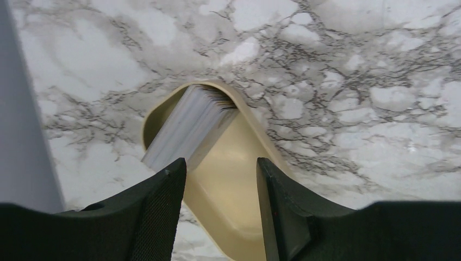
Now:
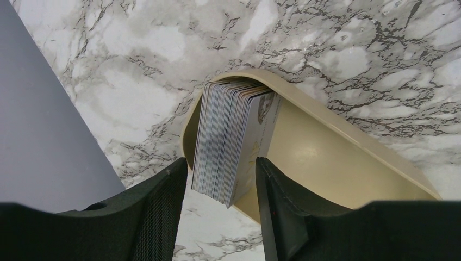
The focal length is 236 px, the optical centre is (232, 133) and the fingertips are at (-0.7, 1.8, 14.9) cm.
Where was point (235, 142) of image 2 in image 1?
[197, 137]
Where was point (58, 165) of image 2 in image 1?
out of view
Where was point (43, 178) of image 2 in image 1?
out of view
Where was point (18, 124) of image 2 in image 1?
out of view
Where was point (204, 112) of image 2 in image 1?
[181, 105]
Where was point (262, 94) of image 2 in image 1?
[230, 108]
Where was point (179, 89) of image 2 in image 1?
[152, 71]
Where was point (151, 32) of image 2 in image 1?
[147, 10]
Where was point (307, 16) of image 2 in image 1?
[277, 64]
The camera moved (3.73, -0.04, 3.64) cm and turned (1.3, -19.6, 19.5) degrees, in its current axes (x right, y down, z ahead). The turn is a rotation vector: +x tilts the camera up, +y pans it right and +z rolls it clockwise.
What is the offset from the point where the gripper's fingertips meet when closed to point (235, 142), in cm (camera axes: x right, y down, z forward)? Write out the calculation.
In image 1: (197, 137)
Lens distortion: small
Corrected for the turn = (197, 137) rotated by (-1.3, 19.6, -19.5) degrees = (281, 140)
Parallax in x = 281 - 235 = 46 px
Pixels from centre = 281 - 232 = 49 px
Depth = (focal length * move right - pixels from centre * move ahead) / parallax = (236 * 3.73 - 49 * 3.64) / 46 = (880.28 - 178.36) / 46 = 701.92 / 46 = 15.3 cm
Right of the camera = (x - centre x) * depth / focal length = (235 - 232) * 15.3 / 236 = 0.2 cm
Down from the camera = (y - centre y) * depth / focal length = (142 - 133) * 15.3 / 236 = 0.6 cm
Offset = (right, down, depth) - fingertips = (0.2, 0.6, 15.3) - (-0.7, 1.8, 14.9) = (0.9, -1.2, 0.4) cm
Between the fingers? maybe
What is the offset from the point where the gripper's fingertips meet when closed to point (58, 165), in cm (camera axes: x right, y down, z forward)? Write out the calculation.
In image 1: out of view, so can't triangulate
Depth ≈ 28.9 cm
Right of the camera ≈ -21.5 cm
Down from the camera ≈ 4.0 cm
Offset = (right, down, depth) - fingertips = (-21.5, 4.0, 28.9) - (-0.7, 1.8, 14.9) = (-20.8, 2.2, 14.0) cm
Between the fingers? no
